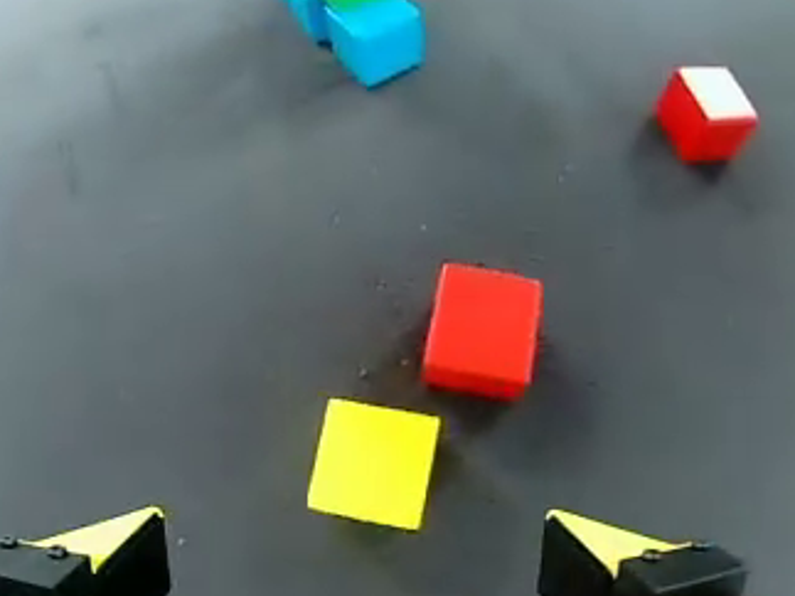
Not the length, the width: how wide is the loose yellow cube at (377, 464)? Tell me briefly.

Measured across, the loose yellow cube at (377, 464) comes to 3.1 centimeters.

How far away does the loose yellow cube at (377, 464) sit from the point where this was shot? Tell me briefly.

The loose yellow cube at (377, 464) is at a depth of 13.3 centimeters.

